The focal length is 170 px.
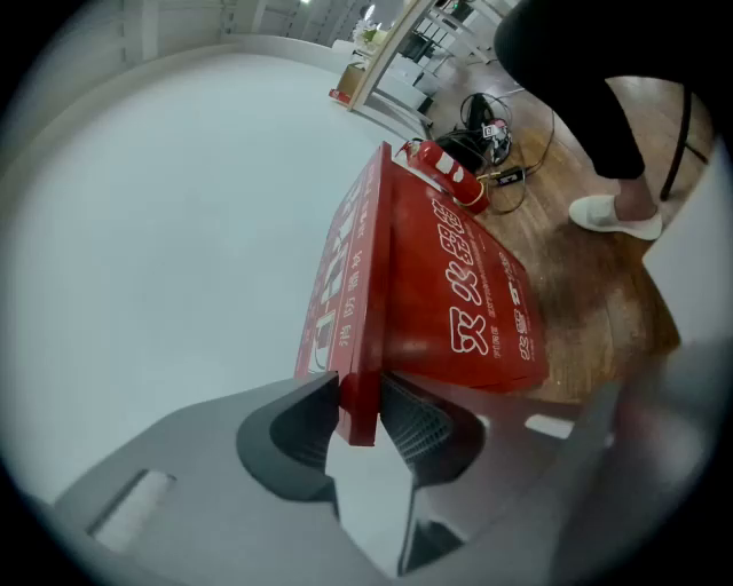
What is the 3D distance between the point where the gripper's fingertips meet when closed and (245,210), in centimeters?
45.5

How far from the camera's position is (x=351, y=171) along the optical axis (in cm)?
55.3

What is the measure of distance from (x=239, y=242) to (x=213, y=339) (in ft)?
0.676

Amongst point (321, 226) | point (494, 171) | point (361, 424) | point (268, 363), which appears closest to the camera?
point (361, 424)

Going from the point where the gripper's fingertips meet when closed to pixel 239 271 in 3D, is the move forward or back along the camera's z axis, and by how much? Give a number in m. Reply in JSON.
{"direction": "forward", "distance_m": 0.186}

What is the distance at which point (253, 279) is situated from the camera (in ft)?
0.992

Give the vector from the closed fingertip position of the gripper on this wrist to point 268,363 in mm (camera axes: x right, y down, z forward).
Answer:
(-173, 66, 146)

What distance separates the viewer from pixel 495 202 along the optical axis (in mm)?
547

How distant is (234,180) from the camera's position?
0.348 metres

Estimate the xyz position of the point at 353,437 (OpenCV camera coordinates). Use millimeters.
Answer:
(-8, 89, 87)

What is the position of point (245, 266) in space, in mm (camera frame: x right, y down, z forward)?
(-244, -53, 304)

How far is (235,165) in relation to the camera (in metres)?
0.360

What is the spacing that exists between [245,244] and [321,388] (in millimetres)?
371

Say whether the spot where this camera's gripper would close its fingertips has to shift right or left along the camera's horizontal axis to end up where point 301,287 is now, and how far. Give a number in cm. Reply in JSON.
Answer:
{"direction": "left", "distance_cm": 14.0}

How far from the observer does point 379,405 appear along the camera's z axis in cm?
9.7

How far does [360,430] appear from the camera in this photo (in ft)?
0.293

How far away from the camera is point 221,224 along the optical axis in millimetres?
306

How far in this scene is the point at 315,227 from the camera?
1.347 feet

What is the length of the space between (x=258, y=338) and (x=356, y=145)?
0.836m

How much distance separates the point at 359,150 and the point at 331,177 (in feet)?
0.952

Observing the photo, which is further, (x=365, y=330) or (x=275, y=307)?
(x=275, y=307)

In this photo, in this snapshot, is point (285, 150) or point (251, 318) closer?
point (251, 318)

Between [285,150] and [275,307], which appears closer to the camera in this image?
[275,307]

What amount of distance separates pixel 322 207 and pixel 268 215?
14.6cm

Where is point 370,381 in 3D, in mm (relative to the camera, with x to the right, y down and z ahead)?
(2, 55, 99)

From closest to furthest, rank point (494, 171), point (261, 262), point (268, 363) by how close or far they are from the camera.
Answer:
point (268, 363) → point (261, 262) → point (494, 171)

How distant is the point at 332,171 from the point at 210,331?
1.890 ft
